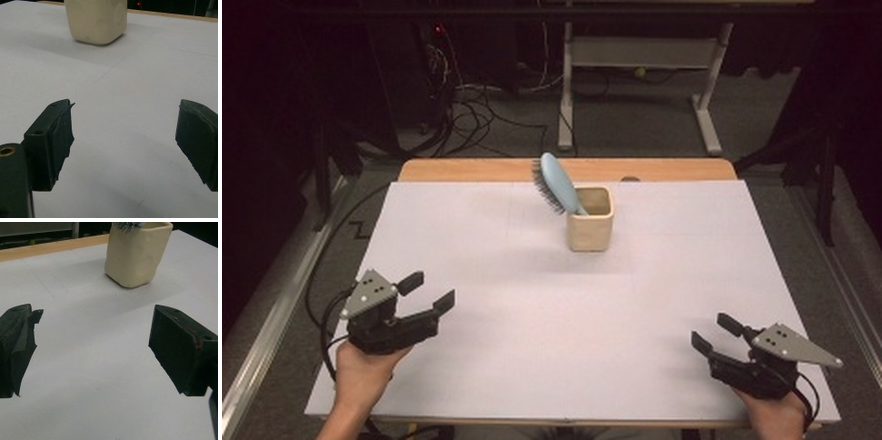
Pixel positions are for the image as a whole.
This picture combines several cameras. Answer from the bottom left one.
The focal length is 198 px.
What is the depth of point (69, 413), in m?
0.201
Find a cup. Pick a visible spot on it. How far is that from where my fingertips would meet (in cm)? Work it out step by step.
Where the fingertips would meet: pixel (91, 322), depth ≈ 10.8 cm
Cup: pixel (137, 251), depth ≈ 31.4 cm
Ahead = object depth − fingertip depth = 31.4 − 10.8 = 20.6 cm
Right of the fingertips ≈ 8.3 cm
Down from the fingertips ≈ -12.3 cm
Straight-line distance = √(ahead² + right² + down²) = √(20.6² + 8.3² + (-12.3)²) = 25.4 cm
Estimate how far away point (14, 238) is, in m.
1.917
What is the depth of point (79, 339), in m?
0.273
